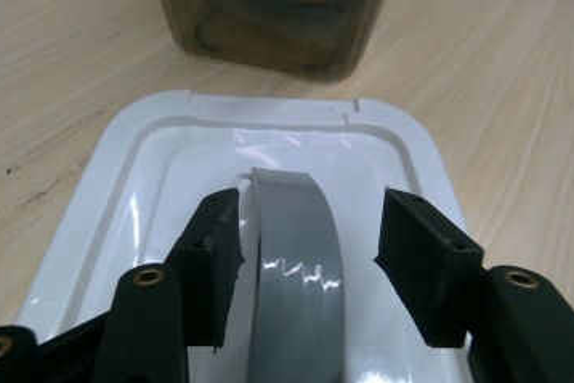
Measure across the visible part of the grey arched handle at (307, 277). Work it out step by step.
Actual span ≈ 2.1 cm
Endpoints: (258, 276), (341, 279)
Span in the image = √((341 − 258)² + (279 − 276)²) = 83 px
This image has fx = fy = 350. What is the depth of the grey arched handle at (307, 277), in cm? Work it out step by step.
Distance = focal length × actual span / span in the image = 350 × 2.1 / 83 = 8.9 cm
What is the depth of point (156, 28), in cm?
24.7
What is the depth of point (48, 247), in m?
0.139
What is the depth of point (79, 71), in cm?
21.7
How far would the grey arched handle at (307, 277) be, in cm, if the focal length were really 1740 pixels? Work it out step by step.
Distance = focal length × actual span / span in the image = 1740 × 2.1 / 83 = 44.0 cm
